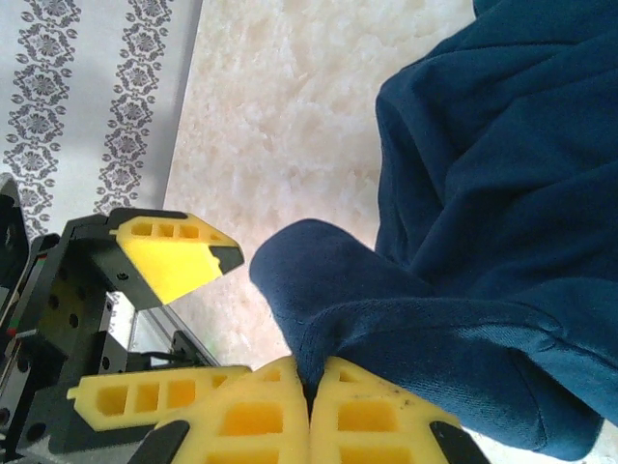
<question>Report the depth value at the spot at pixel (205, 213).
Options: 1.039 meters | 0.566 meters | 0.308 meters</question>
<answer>0.566 meters</answer>
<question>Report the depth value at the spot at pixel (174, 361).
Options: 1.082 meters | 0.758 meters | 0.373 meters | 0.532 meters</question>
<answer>0.532 meters</answer>
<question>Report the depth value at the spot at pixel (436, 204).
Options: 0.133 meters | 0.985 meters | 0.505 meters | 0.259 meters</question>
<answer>0.259 meters</answer>
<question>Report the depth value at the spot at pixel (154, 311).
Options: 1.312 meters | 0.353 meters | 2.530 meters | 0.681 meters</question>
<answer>0.681 meters</answer>
